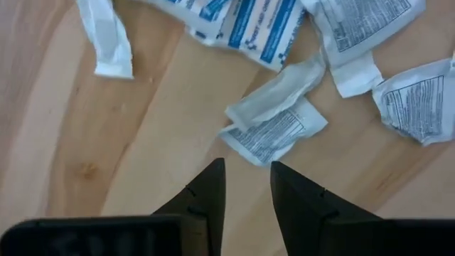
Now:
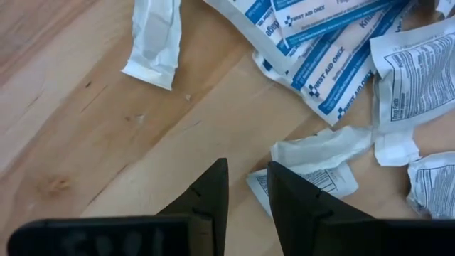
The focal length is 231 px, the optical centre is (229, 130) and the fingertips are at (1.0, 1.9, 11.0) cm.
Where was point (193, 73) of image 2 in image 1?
[148, 58]
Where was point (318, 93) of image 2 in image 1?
[255, 45]
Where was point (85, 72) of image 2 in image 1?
[72, 80]
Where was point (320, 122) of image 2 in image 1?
[270, 71]
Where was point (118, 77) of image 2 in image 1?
[95, 78]
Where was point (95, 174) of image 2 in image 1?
[108, 156]
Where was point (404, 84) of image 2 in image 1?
[337, 12]
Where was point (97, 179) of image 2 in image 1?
[111, 160]
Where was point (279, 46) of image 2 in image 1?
[202, 15]
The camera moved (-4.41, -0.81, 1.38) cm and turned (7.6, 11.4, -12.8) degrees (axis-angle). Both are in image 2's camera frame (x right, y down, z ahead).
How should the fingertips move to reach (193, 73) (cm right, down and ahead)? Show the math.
Match in image 1: (148, 58)
Lens distortion: small
Without the rotation = (148, 58) rotated by (-7.6, -11.4, 12.8) degrees = (113, 64)
Parallax in x = 113 − 193 = -80 px
Pixels from centre = 113 − 229 = -116 px
Depth = (focal length × move right − pixels from centre × move ahead) ÷ parallax = (231 × (-4.41) − (-116) × 1.38) ÷ (-80) = (-1018.71 − (-160.08)) ÷ (-80) = -858.63 ÷ (-80) = 10.7 cm
Right of the camera = (x − centre x) × depth ÷ focal length = (193 − 229) × 10.7 ÷ 231 = -1.7 cm
Down from the camera = (y − centre y) × depth ÷ focal length = (73 − 130) × 10.7 ÷ 231 = -2.6 cm
From the fingertips = (right, down, depth) − fingertips = (-1.7, -2.6, 10.7) − (1.0, 1.9, 11.0) = (-2.7, -4.5, -0.3) cm
Between the fingers? no
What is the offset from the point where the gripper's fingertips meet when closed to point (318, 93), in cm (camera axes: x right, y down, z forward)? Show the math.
Match in image 1: (255, 45)
Lens distortion: small
Without the rotation = (255, 45) rotated by (-7.6, -11.4, 12.8) degrees = (223, 81)
Parallax in x = 223 − 318 = -95 px
Pixels from centre = 223 − 229 = -6 px
Depth = (focal length × move right − pixels from centre × move ahead) ÷ parallax = (231 × (-4.41) − (-6) × 1.38) ÷ (-95) = (-1018.71 − (-8.28)) ÷ (-95) = -1010.43 ÷ (-95) = 10.6 cm
Right of the camera = (x − centre x) × depth ÷ focal length = (318 − 229) × 10.6 ÷ 231 = 4.1 cm
Down from the camera = (y − centre y) × depth ÷ focal length = (93 − 130) × 10.6 ÷ 231 = -1.7 cm
From the fingertips = (right, down, depth) − fingertips = (4.1, -1.7, 10.6) − (1.0, 1.9, 11.0) = (3.1, -3.6, -0.4) cm
Between the fingers? no
